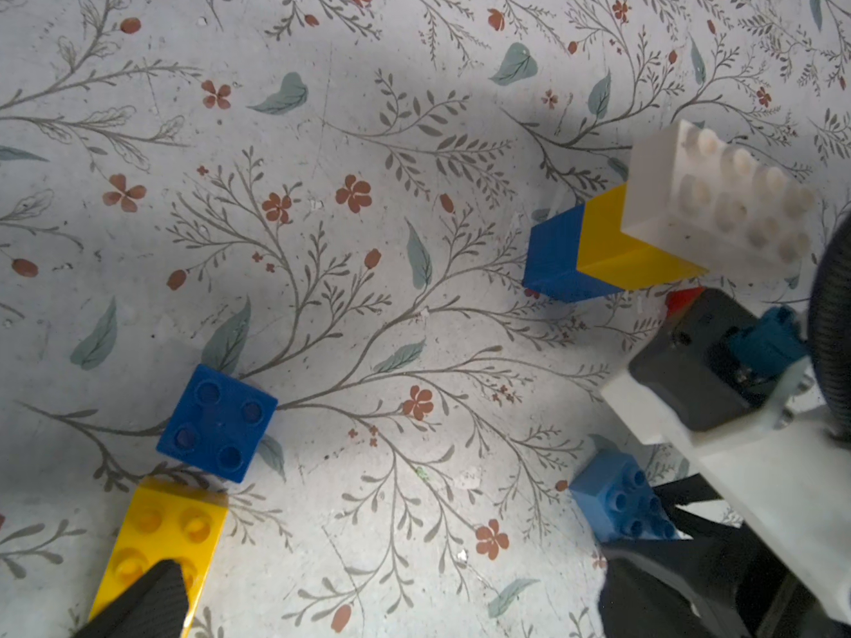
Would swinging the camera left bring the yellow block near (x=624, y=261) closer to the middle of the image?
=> No
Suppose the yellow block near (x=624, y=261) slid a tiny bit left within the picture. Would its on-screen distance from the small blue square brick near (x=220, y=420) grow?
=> No
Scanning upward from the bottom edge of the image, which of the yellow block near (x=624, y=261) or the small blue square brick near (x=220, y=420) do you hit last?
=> The yellow block
